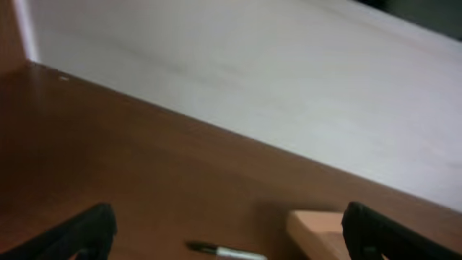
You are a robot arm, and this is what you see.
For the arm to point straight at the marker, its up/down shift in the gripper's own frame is 10.7 in down.
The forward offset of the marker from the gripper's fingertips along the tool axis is 7.4 in.
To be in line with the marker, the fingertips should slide 1.4 in to the left.
